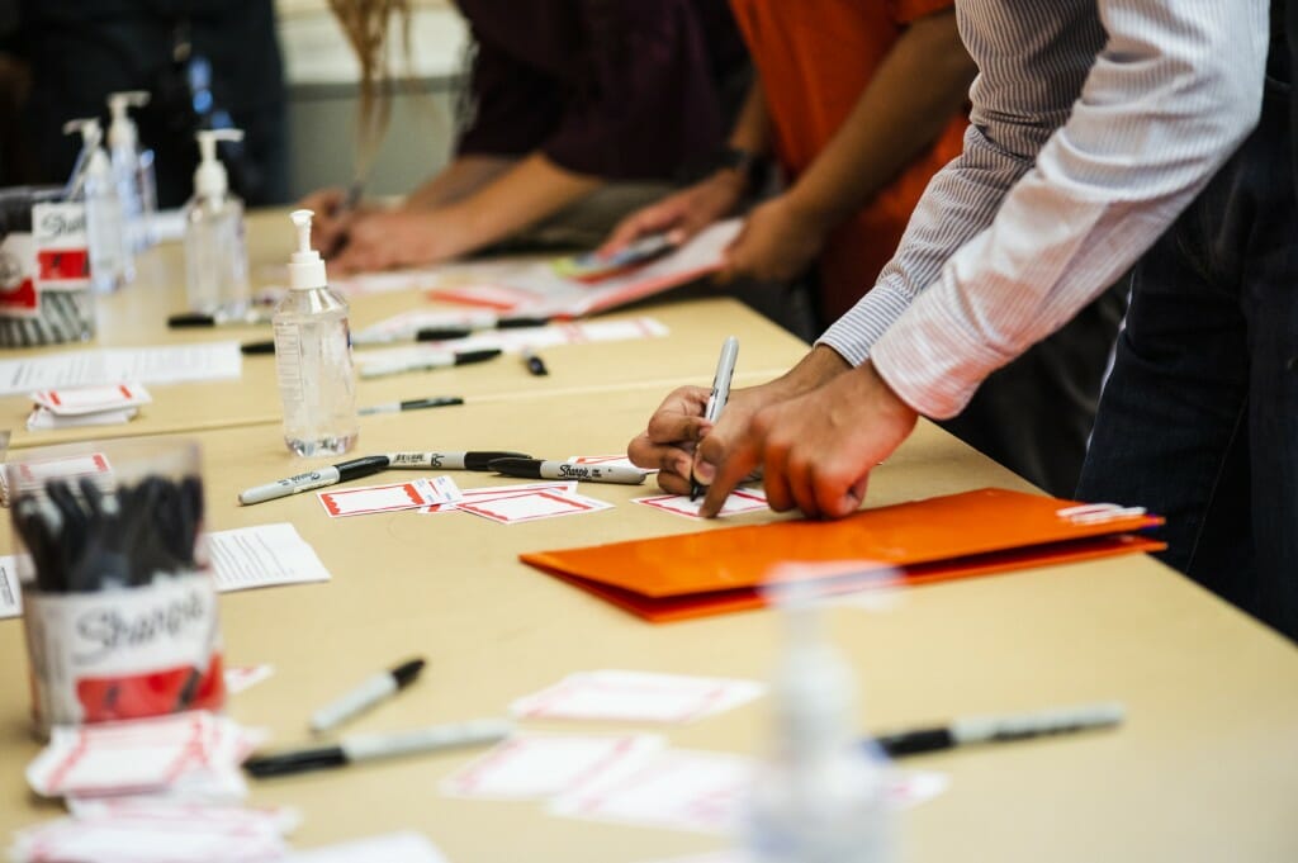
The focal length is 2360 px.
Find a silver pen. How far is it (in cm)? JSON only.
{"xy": [718, 396], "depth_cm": 144.8}
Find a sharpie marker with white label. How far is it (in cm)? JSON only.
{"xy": [382, 748], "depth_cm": 106.6}
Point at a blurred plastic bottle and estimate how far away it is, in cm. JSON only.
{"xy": [313, 356], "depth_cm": 155.3}
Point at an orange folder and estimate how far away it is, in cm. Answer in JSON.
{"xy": [853, 540], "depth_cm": 126.4}
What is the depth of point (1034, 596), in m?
1.195
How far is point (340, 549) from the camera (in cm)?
133.3
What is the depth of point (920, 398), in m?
1.292
